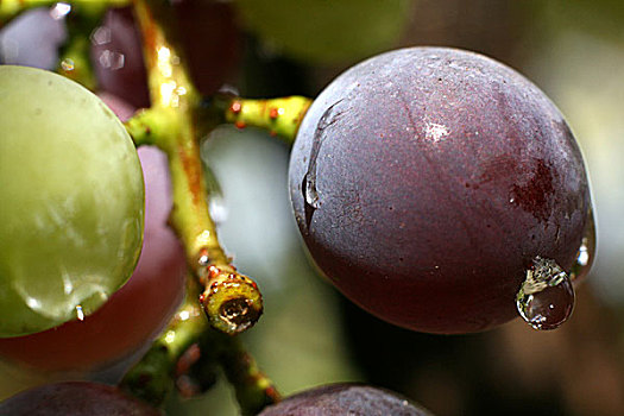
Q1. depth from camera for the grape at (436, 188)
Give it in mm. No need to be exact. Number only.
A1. 72

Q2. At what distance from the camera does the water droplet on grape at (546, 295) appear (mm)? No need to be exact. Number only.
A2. 72

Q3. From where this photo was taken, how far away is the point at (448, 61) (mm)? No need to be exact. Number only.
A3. 77

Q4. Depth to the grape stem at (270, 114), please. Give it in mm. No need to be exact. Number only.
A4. 83

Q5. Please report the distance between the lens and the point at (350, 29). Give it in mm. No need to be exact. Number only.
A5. 112

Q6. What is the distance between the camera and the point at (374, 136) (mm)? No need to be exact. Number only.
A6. 74

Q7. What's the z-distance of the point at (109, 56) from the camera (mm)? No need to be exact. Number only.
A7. 108

